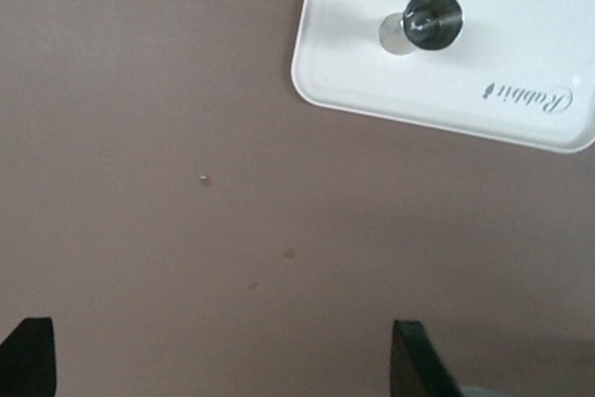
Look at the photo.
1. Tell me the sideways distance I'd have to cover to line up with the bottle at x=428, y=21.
right 14.1 cm
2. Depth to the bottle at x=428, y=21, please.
43.9 cm
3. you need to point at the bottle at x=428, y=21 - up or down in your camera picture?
up
